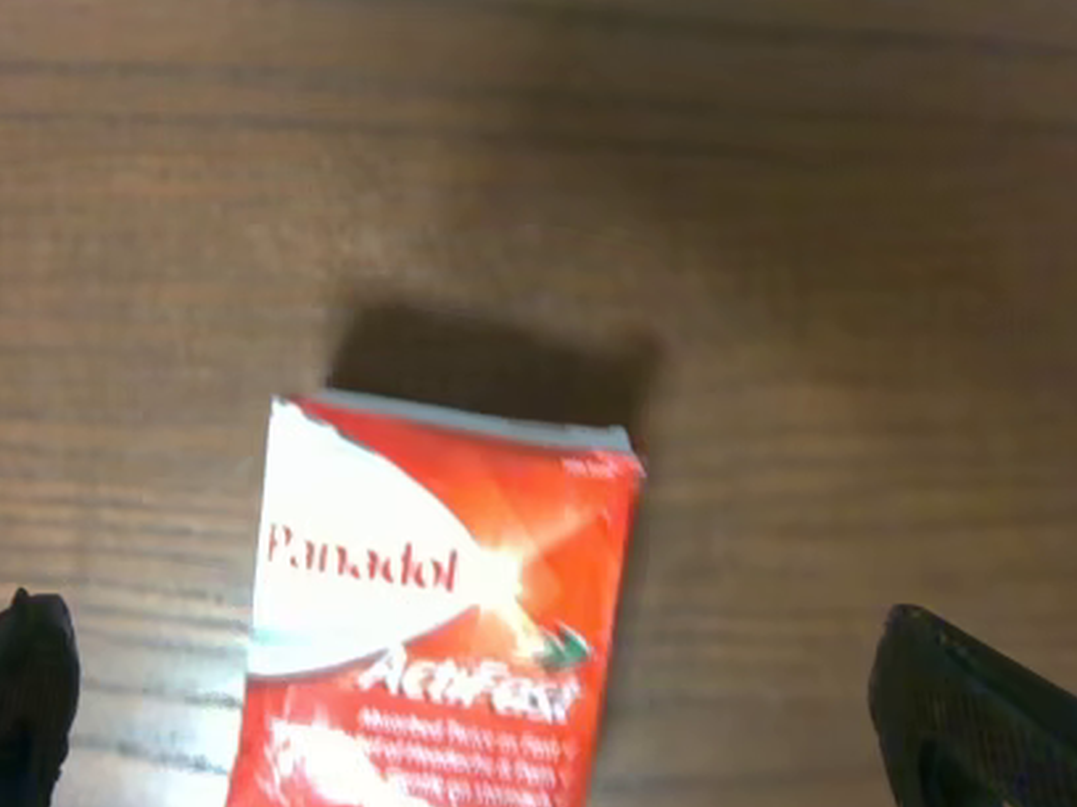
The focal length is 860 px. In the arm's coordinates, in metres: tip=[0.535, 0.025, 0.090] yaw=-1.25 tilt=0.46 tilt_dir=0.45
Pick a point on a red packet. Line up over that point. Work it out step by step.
Red packet: at (447, 518)
Where the gripper would land: (496, 554)
Error right in the image ≈ -0.009 m
Error up in the image ≈ 0.007 m
Image right, in the arm's axes = (cos(yaw), sin(yaw)) = (cos(-1.25), sin(-1.25)) = (0.315, -0.949)
Image up, in the arm's axes = (-sin(yaw), cos(yaw)) = (0.949, 0.315)
Move = error right × image right + error up × image up = -0.009 × (0.315, -0.949) + 0.007 × (0.949, 0.315) = (0.004, 0.011) m
Target = tip + move = (0.535, 0.025) + (0.004, 0.011) = (0.539, 0.036) m
Distance to move = √(0.004² + 0.011²) = 0.012 m
Lined up already (within 0.02 m)? 0.012 < 0.02, so yes
